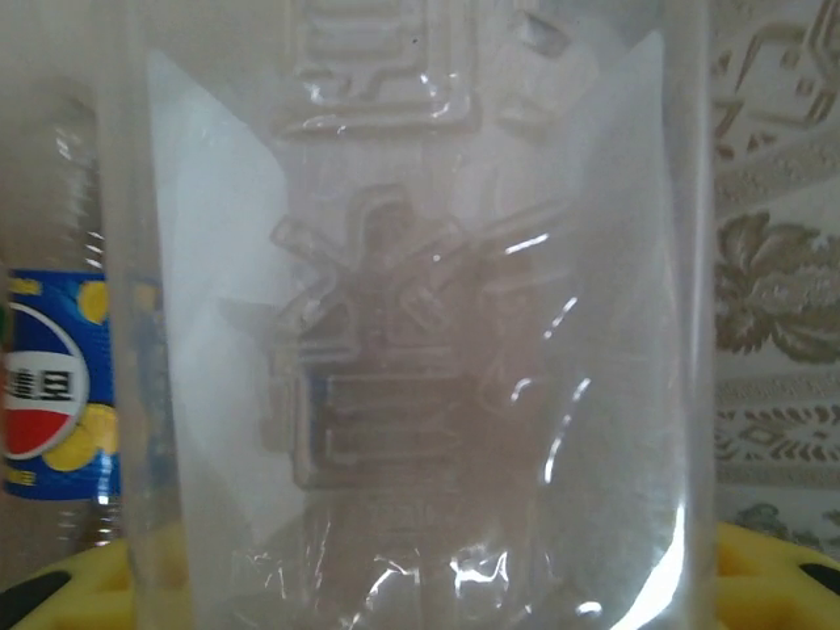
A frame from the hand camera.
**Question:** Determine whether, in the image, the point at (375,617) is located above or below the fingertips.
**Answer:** below

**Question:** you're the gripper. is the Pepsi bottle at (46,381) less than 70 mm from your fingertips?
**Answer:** no

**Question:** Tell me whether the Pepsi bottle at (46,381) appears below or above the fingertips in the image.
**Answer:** above

